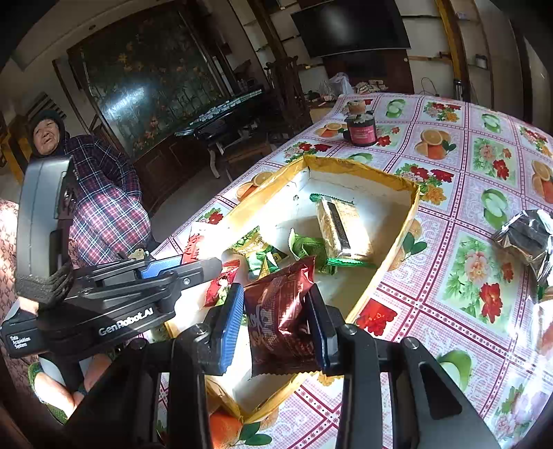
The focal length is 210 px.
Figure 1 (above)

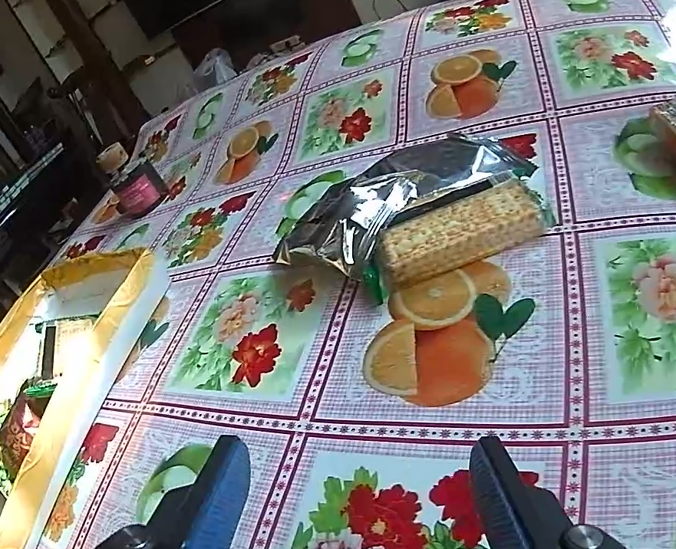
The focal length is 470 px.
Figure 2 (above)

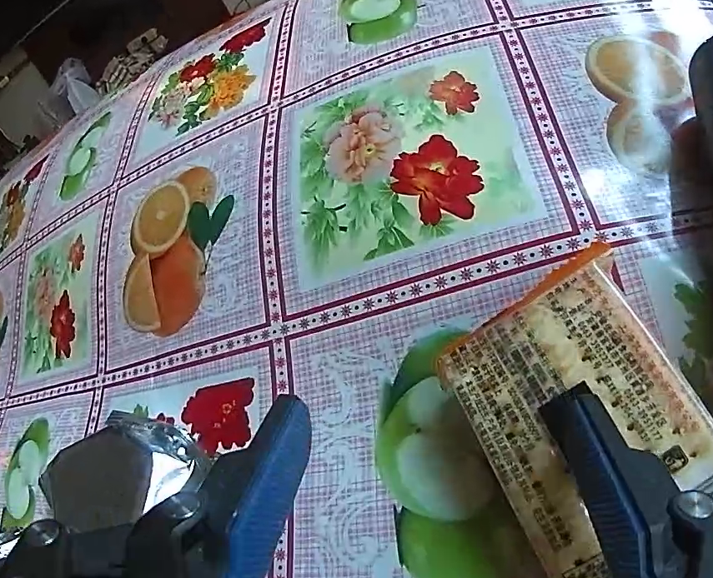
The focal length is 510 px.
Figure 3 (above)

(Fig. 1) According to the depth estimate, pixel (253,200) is 11in from the camera.
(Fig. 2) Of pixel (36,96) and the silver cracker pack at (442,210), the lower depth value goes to the silver cracker pack at (442,210).
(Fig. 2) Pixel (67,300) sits 17in from the camera.
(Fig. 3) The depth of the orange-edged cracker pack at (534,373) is 5in.
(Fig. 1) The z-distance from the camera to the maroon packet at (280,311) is 4in.
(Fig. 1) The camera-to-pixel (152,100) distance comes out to 81in.
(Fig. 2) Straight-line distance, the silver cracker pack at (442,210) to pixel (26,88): 148in.
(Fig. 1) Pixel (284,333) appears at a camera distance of 4in.
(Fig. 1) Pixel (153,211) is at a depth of 96in.
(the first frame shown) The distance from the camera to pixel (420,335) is 5in.
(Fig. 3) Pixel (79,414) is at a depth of 10in.
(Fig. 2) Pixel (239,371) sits 10in from the camera.
